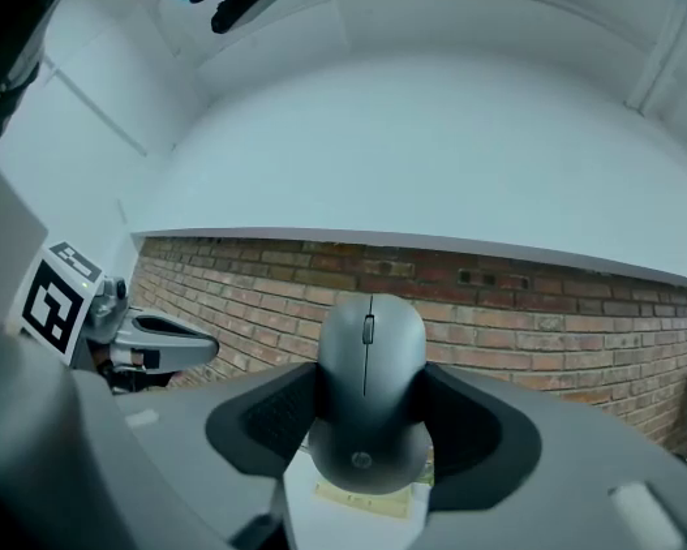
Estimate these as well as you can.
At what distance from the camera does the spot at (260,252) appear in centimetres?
Looks like 79.6 centimetres.
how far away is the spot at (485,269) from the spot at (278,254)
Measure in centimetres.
Roughly 72.6 centimetres in a straight line.
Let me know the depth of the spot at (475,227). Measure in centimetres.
41.0 centimetres from the camera.
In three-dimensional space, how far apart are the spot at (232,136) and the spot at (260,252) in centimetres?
It comes to 83.3 centimetres.
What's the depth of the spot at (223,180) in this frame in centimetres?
About 83.5 centimetres from the camera.
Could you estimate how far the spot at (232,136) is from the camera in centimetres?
Close to 99.0 centimetres.
